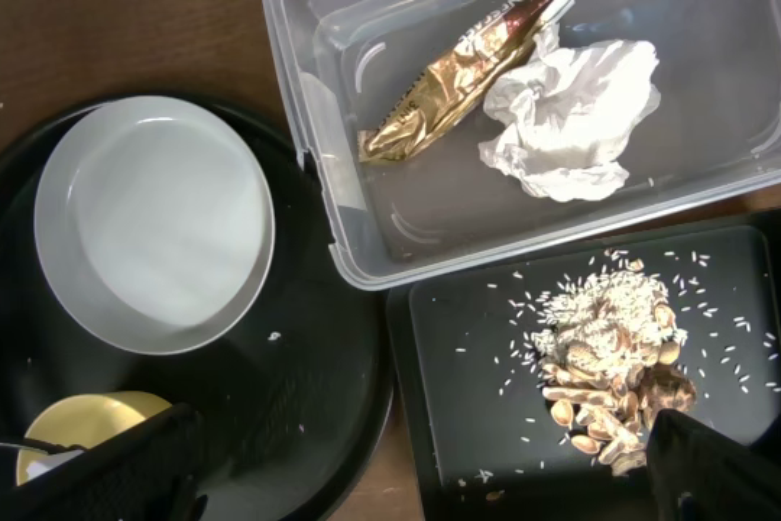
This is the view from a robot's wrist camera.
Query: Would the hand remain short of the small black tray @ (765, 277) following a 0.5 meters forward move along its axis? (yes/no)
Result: No
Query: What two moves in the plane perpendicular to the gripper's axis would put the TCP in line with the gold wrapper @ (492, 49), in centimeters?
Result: Right 4.3 centimeters and up 6.9 centimeters
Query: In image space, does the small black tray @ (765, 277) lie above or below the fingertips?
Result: Above
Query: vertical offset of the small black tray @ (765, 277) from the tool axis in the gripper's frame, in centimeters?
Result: Down 7.1 centimeters
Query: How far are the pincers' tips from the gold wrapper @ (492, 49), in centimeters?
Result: 27.3 centimeters
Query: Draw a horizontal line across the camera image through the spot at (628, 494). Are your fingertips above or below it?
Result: Above
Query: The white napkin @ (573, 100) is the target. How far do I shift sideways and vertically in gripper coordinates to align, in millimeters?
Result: Right 87 millimeters and up 42 millimeters
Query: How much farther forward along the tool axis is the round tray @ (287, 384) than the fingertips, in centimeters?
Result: 21.0 centimeters
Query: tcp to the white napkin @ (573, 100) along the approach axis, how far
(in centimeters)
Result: 21.6 centimeters
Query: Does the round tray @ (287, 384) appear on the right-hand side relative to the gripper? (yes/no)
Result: No
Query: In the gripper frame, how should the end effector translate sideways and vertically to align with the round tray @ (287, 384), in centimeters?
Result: Left 10.4 centimeters and down 16.1 centimeters
